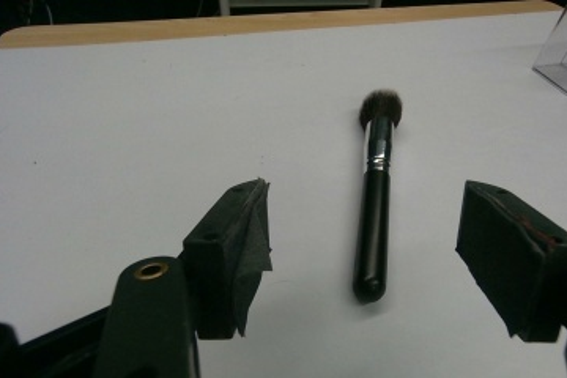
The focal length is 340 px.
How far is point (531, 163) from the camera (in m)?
0.256
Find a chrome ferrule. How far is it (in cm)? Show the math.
Pixel: (380, 126)
Endpoints: (366, 143), (391, 145)
Size in the image = √((391 − 366)² + (145 − 143)²) = 25 px
Physical size ≈ 1.6 cm
Distance = focal length × physical size ÷ size in the image = 340 × 1.6 ÷ 25 = 21.8 cm
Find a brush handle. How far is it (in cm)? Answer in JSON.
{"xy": [369, 285], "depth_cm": 16.2}
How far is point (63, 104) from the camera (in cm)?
24.5
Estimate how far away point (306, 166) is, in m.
0.229
